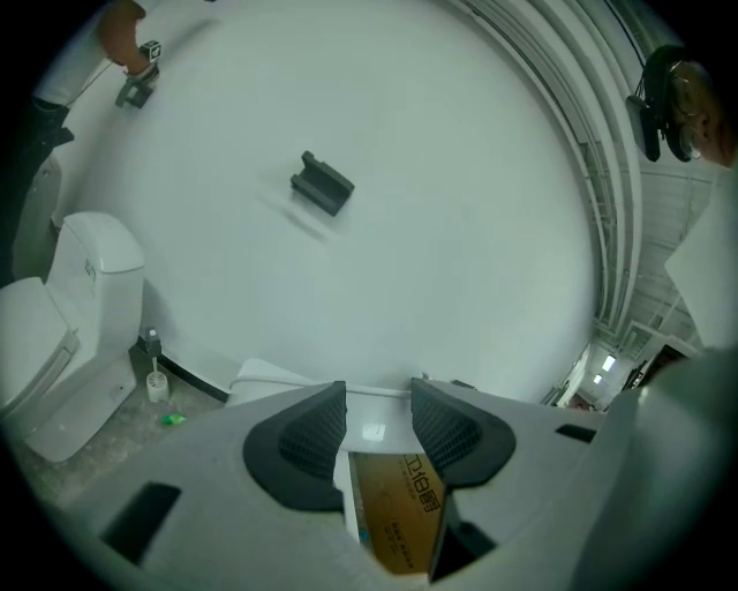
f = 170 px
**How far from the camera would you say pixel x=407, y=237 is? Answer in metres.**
Somewhere near 0.599 m.

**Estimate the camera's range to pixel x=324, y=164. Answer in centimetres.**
Depth: 39.0 cm.

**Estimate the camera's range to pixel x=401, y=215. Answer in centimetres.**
56.9 cm from the camera.

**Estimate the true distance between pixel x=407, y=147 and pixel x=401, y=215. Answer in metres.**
Best guess: 0.249 m.

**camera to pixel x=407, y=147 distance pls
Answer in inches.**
19.3 in or so.

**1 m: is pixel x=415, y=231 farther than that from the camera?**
nope

